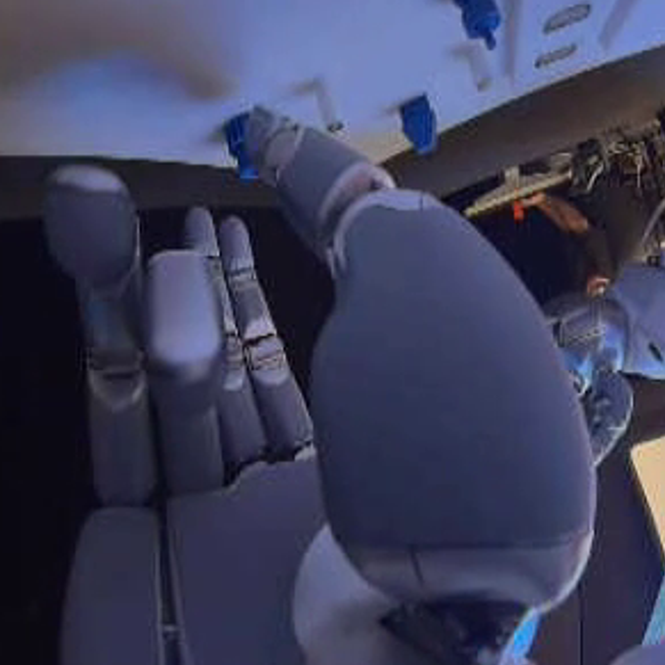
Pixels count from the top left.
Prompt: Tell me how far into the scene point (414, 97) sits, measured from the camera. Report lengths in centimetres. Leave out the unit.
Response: 15.1

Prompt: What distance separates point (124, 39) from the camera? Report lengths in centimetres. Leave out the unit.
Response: 5.6

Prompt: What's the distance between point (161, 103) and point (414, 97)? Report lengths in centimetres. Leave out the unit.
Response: 13.4

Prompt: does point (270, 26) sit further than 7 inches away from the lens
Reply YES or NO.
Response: NO

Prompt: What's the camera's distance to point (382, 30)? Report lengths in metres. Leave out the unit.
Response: 0.091

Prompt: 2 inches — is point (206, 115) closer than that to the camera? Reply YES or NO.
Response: NO

